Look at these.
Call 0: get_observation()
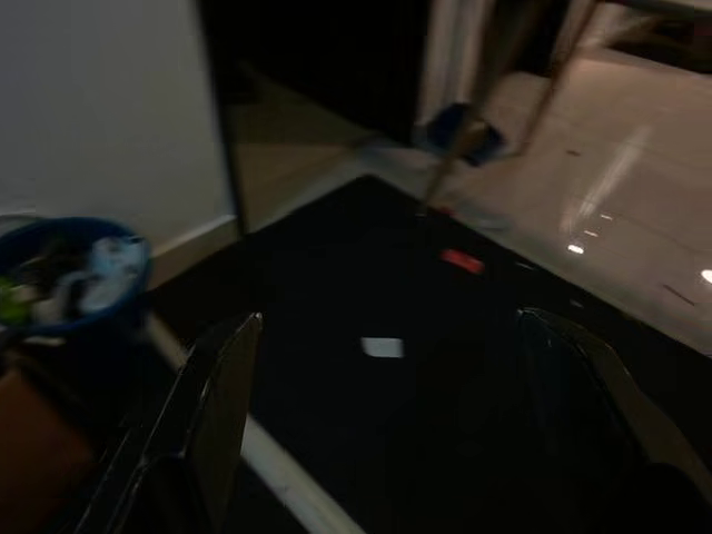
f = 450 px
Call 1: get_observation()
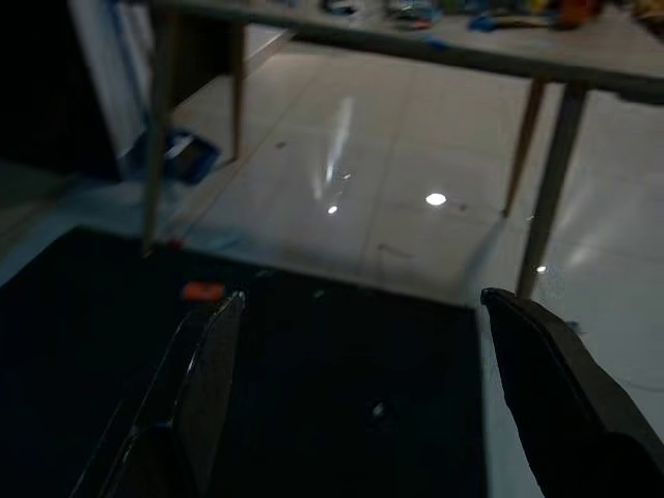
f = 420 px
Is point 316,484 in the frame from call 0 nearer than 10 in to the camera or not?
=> No.
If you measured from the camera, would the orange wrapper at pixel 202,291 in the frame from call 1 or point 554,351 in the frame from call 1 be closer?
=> Closer: point 554,351 in the frame from call 1
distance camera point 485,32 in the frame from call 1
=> Point 485,32 in the frame from call 1 sits about 30.3 in away.
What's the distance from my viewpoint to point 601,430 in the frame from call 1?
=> That's 2.6 in.
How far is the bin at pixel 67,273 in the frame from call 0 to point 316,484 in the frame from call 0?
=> 23.9 in or so.
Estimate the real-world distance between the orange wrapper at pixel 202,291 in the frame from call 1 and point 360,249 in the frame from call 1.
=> Estimated: 18.4 in.
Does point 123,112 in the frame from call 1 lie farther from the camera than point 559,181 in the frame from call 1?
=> Yes.
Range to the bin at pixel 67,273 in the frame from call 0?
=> The bin at pixel 67,273 in the frame from call 0 sits about 33.8 in away.
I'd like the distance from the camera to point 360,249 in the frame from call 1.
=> 50.4 in from the camera.
